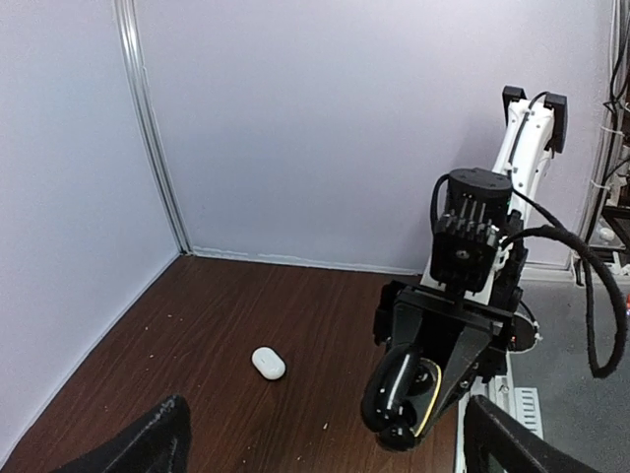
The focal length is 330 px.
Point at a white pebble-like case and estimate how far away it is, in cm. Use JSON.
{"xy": [268, 364], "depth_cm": 49.9}
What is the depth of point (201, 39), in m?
0.585
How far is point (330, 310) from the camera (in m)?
0.624
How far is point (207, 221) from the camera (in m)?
0.844
